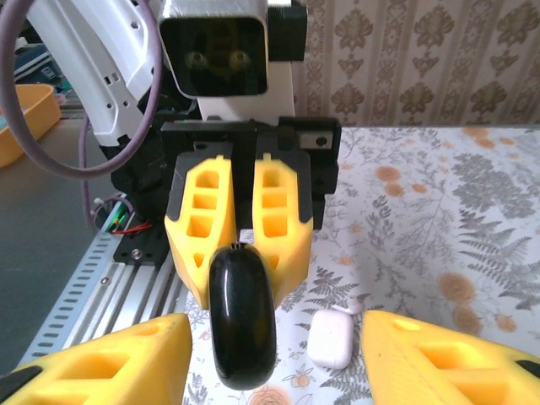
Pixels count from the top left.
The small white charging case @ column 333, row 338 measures 4.3 cm across.
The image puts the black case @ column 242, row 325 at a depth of 9.8 cm.
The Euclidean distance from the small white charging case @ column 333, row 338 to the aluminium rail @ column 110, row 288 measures 28.3 cm.
